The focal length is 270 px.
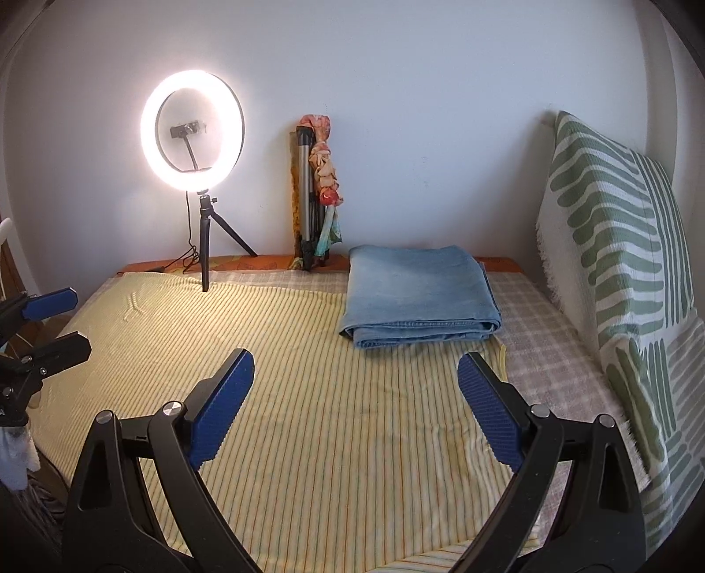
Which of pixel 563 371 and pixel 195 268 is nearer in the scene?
pixel 563 371

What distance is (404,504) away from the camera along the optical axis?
213 mm

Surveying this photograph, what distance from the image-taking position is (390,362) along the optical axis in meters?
0.38

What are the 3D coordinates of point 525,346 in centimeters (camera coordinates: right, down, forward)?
(29.9, 11.0, 40.0)

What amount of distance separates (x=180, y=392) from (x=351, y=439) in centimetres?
25.9

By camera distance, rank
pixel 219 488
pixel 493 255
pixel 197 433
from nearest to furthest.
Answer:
1. pixel 197 433
2. pixel 219 488
3. pixel 493 255

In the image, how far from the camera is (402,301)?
432mm

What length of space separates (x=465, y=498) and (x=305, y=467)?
7.20 inches

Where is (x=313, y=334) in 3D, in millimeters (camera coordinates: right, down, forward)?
(-66, 83, 436)

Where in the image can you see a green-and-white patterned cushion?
[617,247]

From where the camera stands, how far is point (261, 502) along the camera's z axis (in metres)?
0.21

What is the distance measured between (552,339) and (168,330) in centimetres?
72.3

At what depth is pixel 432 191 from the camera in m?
0.58

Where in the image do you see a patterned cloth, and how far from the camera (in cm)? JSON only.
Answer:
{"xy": [324, 166], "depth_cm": 48.6}

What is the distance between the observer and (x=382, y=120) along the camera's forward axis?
0.49 metres

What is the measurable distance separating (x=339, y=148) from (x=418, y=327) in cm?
39.1

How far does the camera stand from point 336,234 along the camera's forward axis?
583 millimetres

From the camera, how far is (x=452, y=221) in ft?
2.02

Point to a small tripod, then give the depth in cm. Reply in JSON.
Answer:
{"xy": [205, 239], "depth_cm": 53.4}

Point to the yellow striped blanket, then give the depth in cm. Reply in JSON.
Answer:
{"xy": [308, 419], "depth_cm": 30.7}

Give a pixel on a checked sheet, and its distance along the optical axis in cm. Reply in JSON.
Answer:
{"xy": [547, 353], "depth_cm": 38.0}
